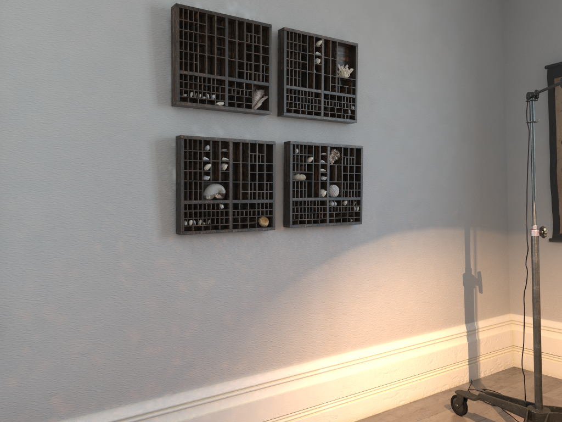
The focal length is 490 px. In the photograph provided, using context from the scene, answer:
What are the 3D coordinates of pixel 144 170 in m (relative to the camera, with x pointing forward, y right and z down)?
(2.00, -0.56, -0.16)

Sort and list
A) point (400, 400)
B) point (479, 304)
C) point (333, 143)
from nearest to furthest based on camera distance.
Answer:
point (333, 143)
point (400, 400)
point (479, 304)

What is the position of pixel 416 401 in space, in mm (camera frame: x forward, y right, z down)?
(2794, 780, 1113)

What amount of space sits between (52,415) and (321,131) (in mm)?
1727

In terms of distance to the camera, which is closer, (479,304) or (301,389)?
(301,389)

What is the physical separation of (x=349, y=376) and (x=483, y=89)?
82.3 inches

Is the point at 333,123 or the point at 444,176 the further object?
the point at 444,176

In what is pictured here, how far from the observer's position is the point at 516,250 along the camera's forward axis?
11.1ft

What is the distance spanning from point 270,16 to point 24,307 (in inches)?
65.5

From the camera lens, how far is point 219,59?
2.16 meters

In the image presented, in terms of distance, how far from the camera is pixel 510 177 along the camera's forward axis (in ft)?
11.2

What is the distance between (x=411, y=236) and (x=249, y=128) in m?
1.22

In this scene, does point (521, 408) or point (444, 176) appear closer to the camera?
point (521, 408)

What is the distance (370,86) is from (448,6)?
0.91 m

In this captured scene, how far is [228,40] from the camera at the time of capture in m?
2.16

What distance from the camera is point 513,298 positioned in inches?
134

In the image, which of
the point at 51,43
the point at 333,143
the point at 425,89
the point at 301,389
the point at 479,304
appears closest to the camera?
the point at 51,43

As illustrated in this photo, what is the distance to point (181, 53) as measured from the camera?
2.04m

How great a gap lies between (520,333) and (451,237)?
90cm

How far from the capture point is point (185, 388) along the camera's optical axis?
2088 millimetres

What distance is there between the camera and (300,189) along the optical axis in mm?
2351

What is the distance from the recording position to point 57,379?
1810 millimetres

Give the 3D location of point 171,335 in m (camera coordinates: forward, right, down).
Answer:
(2.05, -0.46, 0.54)
